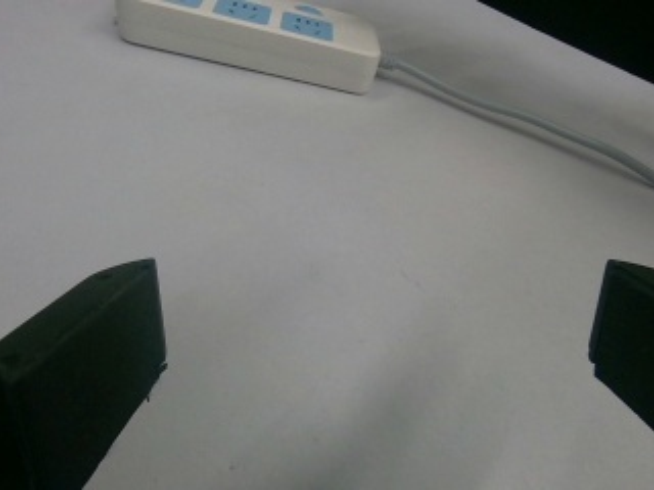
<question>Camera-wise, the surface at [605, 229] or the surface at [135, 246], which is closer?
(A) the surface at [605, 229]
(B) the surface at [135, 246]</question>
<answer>B</answer>
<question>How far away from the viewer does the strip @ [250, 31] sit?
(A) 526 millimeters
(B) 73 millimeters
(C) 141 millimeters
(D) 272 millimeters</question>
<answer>D</answer>
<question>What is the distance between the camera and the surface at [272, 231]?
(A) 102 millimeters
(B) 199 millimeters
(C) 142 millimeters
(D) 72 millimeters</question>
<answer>B</answer>
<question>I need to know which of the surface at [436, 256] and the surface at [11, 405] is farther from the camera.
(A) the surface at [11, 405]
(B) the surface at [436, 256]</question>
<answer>B</answer>
